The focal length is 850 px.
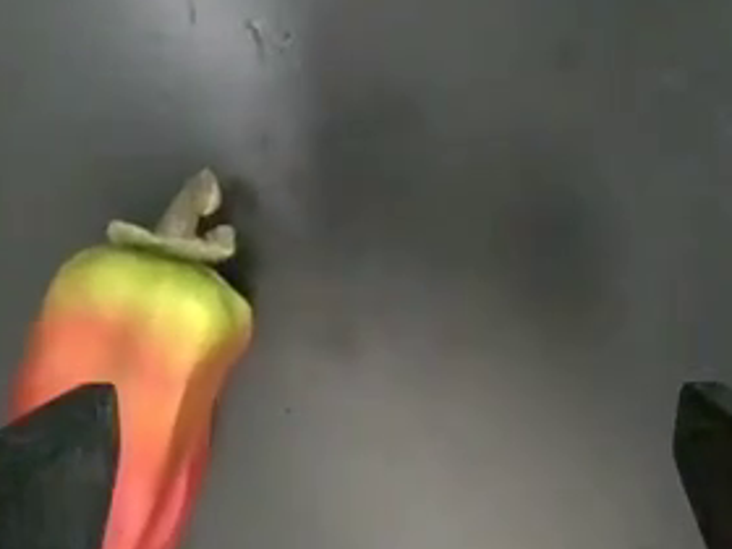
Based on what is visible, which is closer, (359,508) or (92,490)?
(92,490)

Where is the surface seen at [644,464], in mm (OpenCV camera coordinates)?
(62, 43, 193)

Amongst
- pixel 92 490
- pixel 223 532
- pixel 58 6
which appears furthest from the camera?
pixel 223 532

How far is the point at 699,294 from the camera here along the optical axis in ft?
0.614

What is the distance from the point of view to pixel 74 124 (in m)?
0.178

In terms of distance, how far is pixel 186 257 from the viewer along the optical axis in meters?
0.155

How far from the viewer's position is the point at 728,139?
0.182 m

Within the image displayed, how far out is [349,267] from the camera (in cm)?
18.4

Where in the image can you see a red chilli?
[137,448]

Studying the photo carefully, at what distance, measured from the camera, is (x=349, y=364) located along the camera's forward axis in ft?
0.617

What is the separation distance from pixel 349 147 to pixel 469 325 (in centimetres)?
4.6

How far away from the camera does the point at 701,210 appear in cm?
18.4

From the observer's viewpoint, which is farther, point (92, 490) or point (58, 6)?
point (58, 6)

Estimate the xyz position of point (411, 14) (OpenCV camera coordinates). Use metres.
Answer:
(0.009, -0.053, 0.176)

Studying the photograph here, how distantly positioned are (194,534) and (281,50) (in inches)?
4.30

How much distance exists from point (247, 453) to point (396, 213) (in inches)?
2.49

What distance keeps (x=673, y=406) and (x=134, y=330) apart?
0.388 ft

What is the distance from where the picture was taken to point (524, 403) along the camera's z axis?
0.190m
